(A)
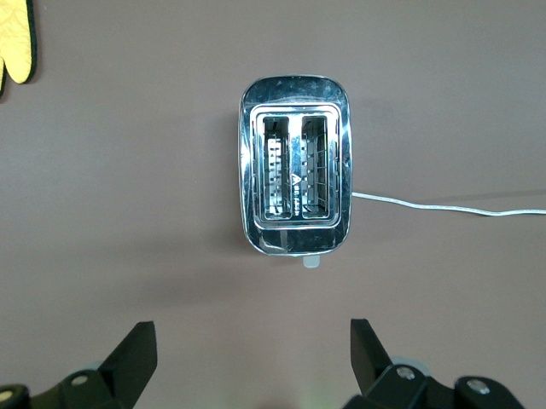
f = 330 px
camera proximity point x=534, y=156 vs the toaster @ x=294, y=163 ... toaster @ x=294, y=163
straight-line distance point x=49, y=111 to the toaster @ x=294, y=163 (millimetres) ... 484
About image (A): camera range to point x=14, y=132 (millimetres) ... 606
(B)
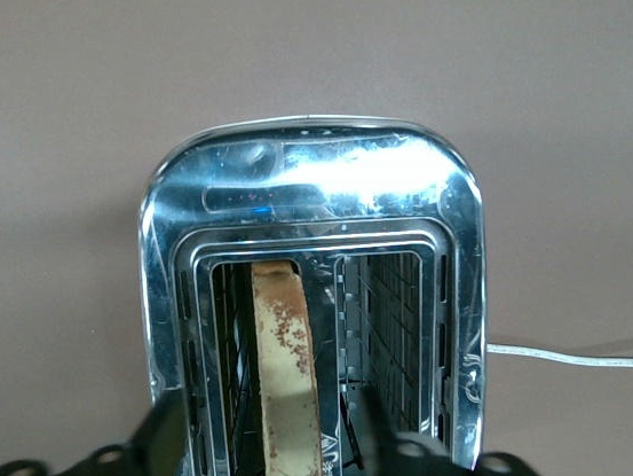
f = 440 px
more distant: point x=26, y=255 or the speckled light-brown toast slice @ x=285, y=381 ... point x=26, y=255
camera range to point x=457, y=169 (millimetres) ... 185
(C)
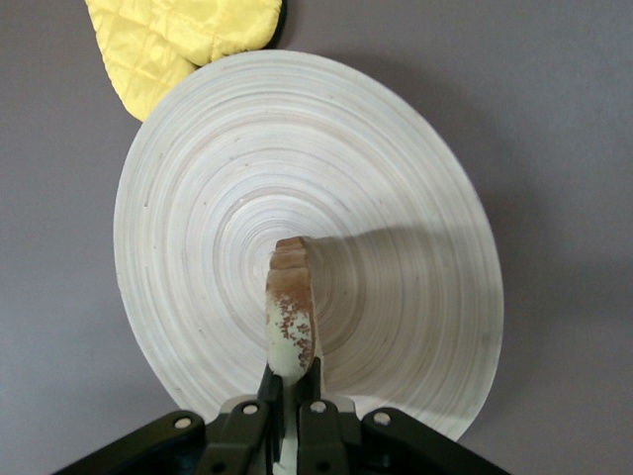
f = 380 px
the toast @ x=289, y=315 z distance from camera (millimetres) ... 144
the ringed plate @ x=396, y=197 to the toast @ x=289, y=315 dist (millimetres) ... 110
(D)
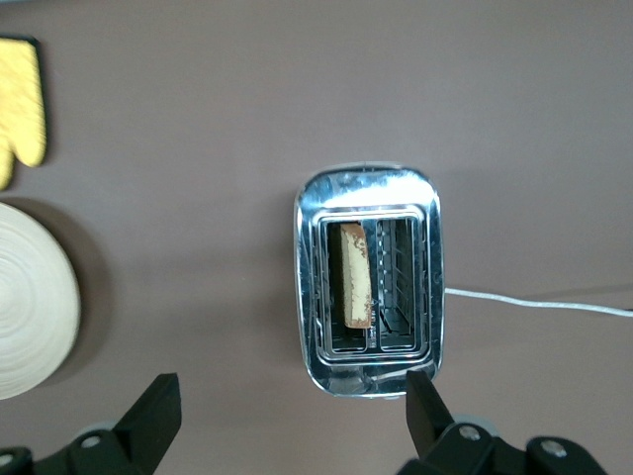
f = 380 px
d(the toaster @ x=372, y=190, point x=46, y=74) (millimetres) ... 525
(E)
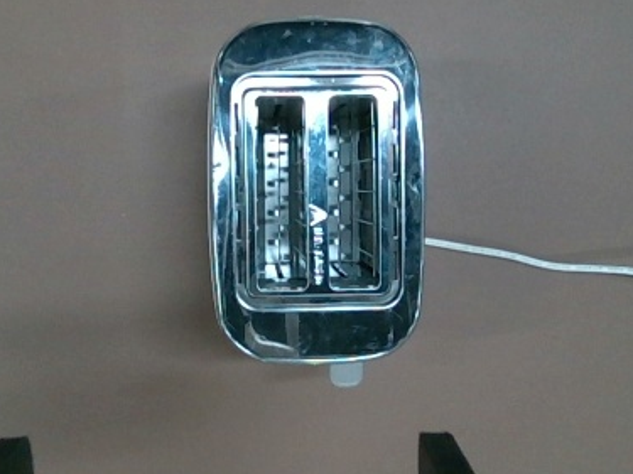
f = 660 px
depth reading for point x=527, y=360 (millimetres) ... 682
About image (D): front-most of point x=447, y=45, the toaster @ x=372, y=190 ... toaster @ x=372, y=190
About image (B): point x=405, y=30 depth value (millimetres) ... 347
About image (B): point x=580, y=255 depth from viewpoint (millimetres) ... 393
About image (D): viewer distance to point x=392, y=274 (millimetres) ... 495
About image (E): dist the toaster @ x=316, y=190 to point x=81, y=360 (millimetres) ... 331
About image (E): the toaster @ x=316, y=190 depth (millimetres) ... 467
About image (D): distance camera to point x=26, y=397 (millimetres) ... 615
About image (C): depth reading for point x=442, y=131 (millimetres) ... 231
